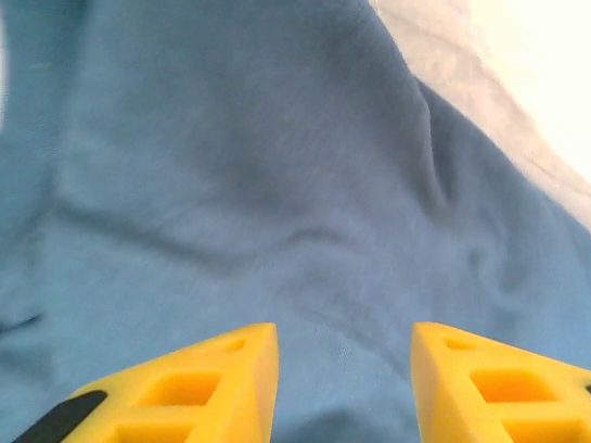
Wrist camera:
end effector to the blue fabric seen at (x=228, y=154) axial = 0.044 m.
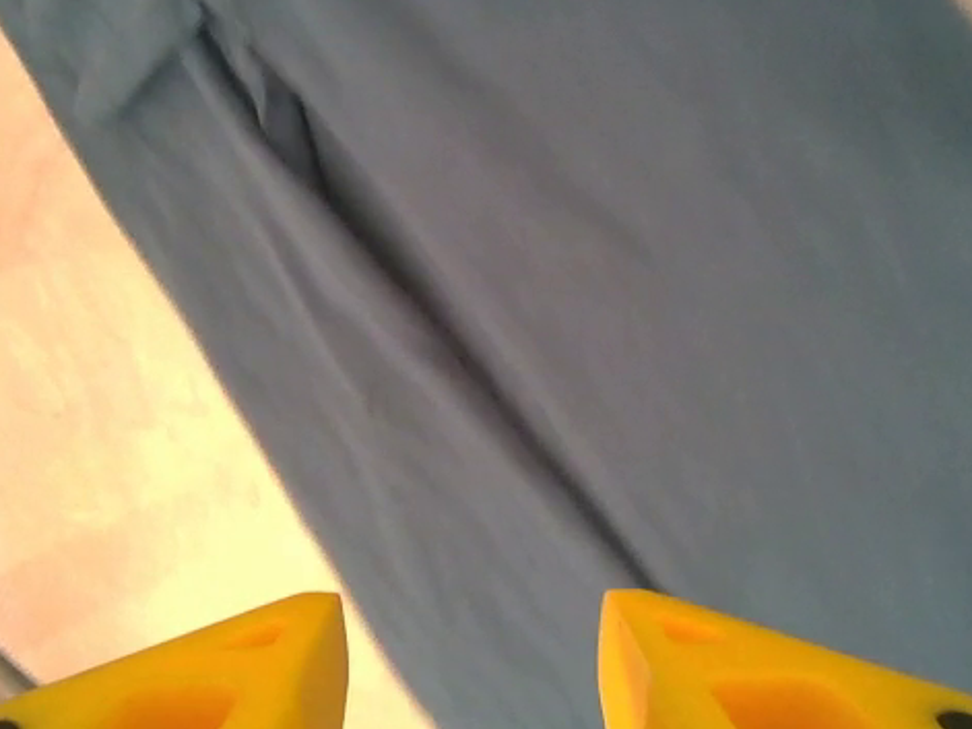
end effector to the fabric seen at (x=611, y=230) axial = 0.099 m.
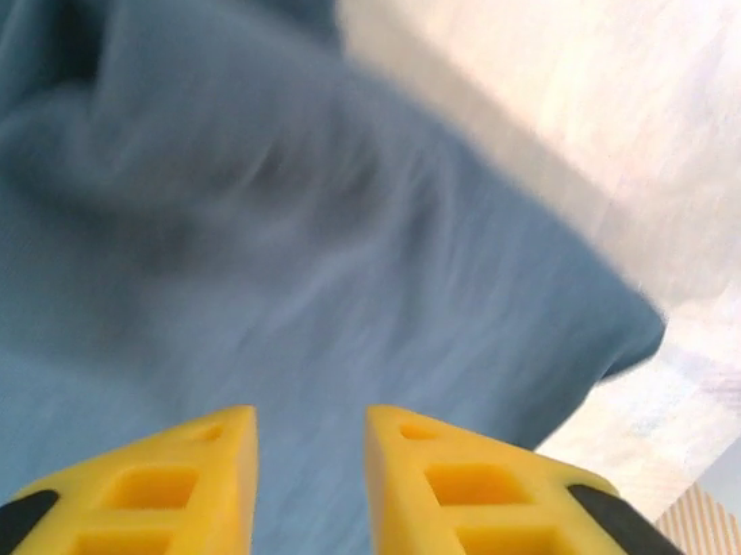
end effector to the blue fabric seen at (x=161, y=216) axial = 0.044 m.
